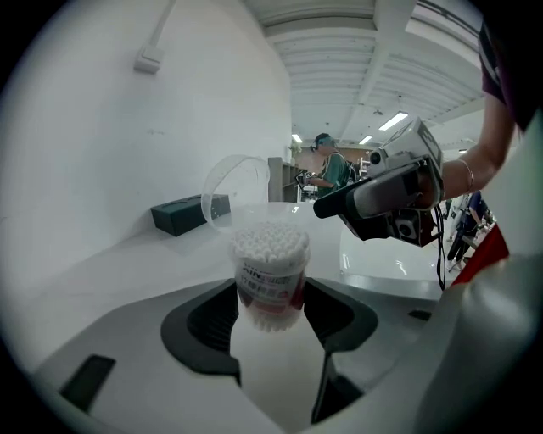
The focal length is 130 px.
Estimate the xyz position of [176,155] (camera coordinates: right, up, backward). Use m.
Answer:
(-0.343, 0.223, -0.375)

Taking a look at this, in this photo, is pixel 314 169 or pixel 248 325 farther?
pixel 314 169

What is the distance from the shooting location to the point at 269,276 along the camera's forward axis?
0.06 meters

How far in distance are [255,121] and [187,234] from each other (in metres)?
0.93

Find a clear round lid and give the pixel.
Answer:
(235, 192)

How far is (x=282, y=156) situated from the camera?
147.1 centimetres

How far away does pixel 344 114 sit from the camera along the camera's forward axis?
102.22 inches

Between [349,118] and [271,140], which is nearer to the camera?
[271,140]

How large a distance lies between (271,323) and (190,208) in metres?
0.35

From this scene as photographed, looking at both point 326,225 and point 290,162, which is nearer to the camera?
point 326,225

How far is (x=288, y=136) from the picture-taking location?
1.66 m

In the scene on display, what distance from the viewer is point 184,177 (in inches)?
16.81

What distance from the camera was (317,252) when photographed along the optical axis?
0.25m

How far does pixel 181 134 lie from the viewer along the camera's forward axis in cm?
37.3

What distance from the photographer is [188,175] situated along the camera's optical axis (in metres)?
0.44

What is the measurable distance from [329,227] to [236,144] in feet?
2.20

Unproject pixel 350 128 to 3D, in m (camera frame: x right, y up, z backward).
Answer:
(2.522, 2.801, -3.176)

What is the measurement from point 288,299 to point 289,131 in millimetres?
2121
